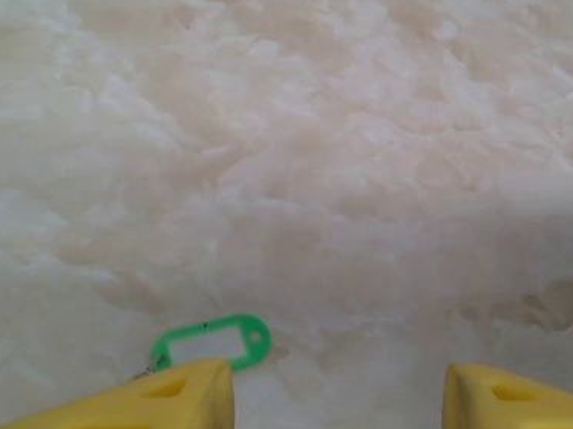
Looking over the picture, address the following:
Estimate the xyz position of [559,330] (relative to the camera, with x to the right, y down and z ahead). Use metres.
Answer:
(0.134, 0.057, 0.289)

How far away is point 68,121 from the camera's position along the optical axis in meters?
0.302

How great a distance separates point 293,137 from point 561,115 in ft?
0.607

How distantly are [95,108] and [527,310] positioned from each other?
23.8cm

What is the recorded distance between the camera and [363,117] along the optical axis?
0.342 m

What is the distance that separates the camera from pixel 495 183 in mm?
334

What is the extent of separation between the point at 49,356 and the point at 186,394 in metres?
0.180

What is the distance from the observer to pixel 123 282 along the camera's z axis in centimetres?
26.2

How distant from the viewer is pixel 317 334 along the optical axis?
0.266 metres

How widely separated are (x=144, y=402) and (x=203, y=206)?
214mm

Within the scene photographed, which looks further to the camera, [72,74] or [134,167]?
[72,74]

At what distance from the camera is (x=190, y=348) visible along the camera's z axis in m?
0.251

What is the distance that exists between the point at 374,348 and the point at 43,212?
6.18 inches

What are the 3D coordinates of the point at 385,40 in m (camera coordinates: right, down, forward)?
(0.065, -0.113, 0.384)

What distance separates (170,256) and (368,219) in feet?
0.322

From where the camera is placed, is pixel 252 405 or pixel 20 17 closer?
pixel 252 405

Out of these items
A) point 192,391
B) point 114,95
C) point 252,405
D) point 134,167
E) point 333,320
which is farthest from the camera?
point 114,95

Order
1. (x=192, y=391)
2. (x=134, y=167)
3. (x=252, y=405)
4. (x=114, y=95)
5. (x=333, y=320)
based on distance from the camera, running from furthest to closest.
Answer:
(x=114, y=95)
(x=134, y=167)
(x=333, y=320)
(x=252, y=405)
(x=192, y=391)

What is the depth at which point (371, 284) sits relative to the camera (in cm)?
28.4

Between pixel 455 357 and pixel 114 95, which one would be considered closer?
pixel 455 357

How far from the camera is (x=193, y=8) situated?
36.5 centimetres

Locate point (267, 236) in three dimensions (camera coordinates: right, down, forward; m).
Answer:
(-0.009, 0.010, 0.287)

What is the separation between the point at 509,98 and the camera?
376 mm
